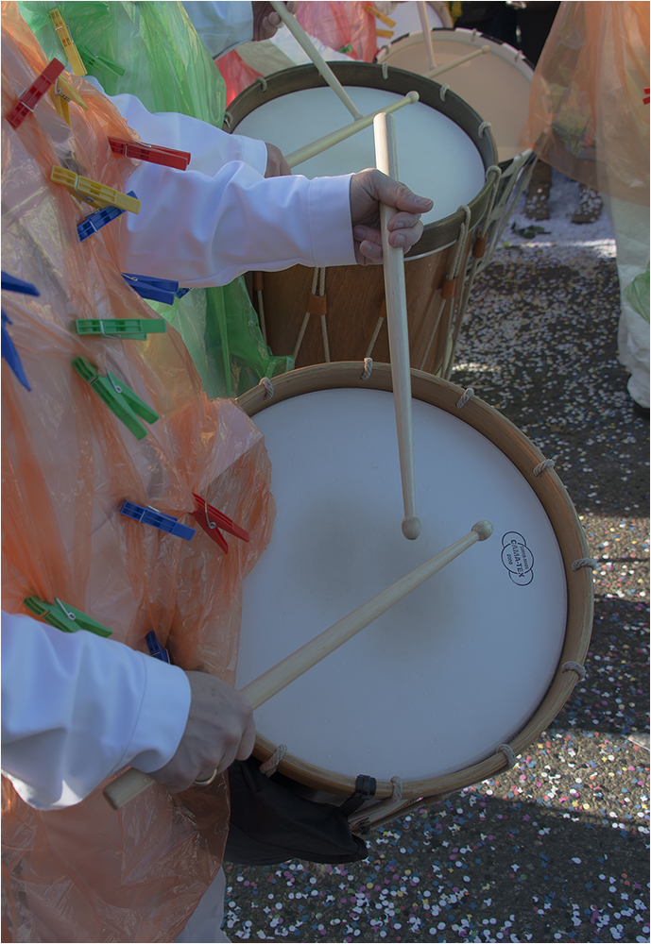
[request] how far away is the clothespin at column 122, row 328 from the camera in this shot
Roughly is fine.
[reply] It's 66 centimetres away.
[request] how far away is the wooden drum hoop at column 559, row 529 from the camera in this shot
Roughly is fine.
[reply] It's 87 centimetres away.
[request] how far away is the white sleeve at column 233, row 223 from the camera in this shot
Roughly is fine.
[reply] It's 83 centimetres away.
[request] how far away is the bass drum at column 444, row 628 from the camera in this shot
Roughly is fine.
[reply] It's 82 centimetres away.
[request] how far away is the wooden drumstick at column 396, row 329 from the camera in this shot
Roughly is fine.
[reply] It's 79 centimetres away.
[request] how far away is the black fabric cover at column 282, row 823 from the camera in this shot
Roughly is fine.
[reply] It's 75 centimetres away.
